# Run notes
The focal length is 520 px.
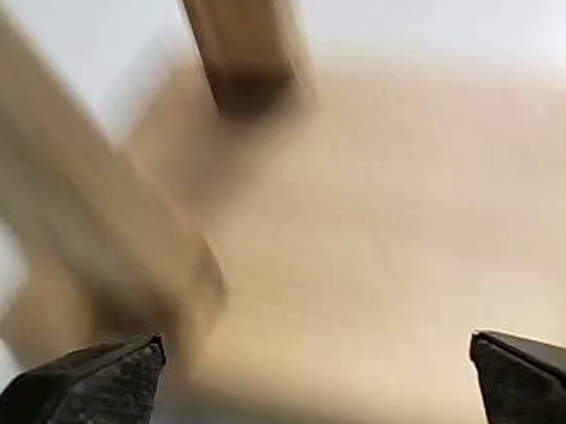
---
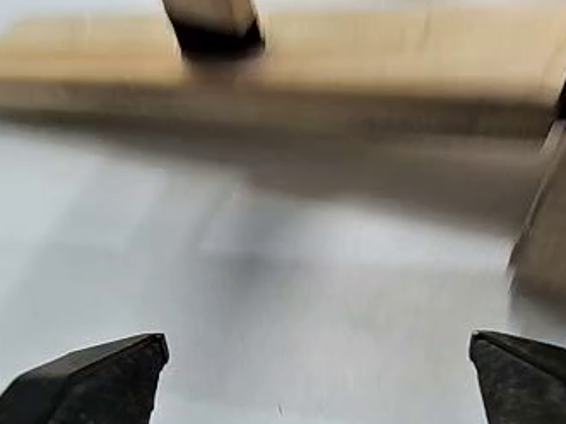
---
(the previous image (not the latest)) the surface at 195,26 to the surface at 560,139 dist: 14.4 cm
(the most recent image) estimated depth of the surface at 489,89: 14.0 cm
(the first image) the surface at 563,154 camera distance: 18.6 cm
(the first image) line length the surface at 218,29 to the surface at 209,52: 0.9 cm
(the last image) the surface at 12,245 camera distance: 18.5 cm
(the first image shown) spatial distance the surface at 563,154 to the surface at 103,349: 16.8 cm
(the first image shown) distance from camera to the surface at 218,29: 22.0 cm
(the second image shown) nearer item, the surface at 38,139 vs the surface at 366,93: the surface at 366,93
